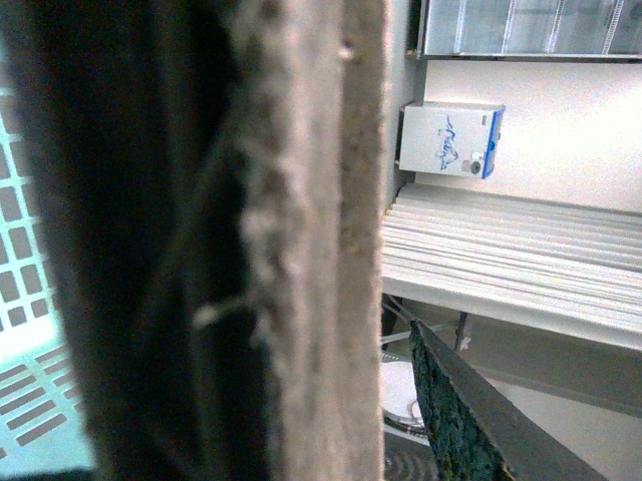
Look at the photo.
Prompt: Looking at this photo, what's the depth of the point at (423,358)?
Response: Roughly 9.0 centimeters.

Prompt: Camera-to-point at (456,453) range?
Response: Roughly 7.4 centimeters.

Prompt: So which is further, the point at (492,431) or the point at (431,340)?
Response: It would be the point at (431,340).

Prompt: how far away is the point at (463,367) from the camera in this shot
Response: Maybe 8.1 centimeters.

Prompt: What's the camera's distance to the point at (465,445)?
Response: Estimated at 7.1 centimeters.

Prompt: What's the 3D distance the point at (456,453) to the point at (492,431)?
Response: Straight line: 1.3 centimeters.

